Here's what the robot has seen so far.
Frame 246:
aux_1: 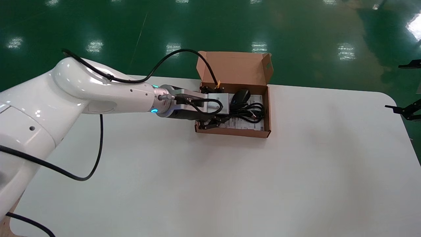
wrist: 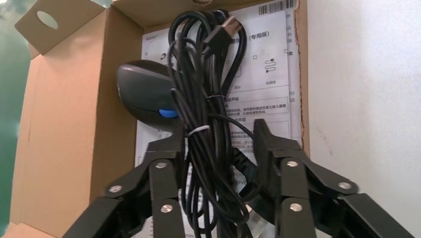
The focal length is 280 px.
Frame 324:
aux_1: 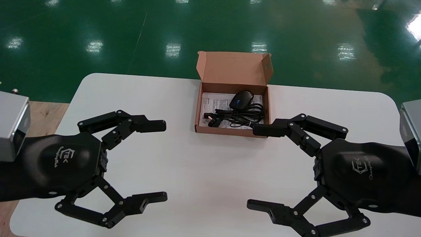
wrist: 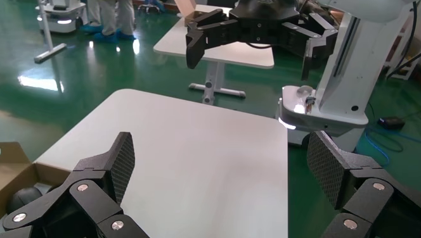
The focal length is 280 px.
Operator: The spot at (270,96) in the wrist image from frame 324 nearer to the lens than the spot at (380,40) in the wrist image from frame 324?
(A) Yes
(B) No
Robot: B
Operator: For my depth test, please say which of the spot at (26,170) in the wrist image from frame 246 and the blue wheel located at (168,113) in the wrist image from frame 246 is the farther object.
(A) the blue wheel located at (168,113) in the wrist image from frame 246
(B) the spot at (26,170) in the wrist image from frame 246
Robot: B
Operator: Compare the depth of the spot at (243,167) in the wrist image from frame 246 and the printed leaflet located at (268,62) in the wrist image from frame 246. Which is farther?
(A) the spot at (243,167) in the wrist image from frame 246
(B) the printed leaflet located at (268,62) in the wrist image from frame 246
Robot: B
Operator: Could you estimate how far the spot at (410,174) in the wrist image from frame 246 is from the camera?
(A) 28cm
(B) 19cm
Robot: B
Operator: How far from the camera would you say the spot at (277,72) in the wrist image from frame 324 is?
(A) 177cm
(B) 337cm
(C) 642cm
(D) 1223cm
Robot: B
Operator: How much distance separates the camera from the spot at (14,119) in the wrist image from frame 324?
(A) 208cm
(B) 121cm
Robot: A
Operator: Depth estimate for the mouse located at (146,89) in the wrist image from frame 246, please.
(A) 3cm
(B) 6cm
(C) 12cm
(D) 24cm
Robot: D
